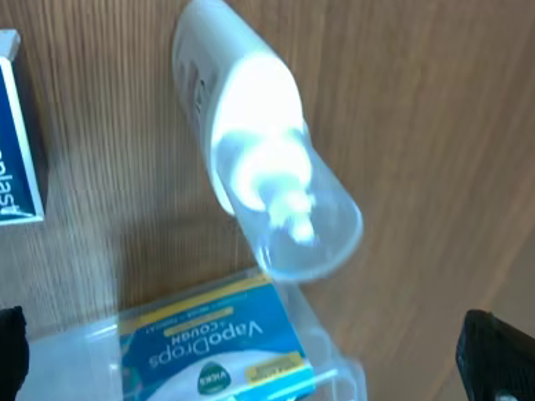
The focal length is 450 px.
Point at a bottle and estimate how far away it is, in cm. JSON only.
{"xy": [279, 189], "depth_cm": 12.2}
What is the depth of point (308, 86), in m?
0.25
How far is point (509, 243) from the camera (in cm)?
40.3
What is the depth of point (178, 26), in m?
0.21
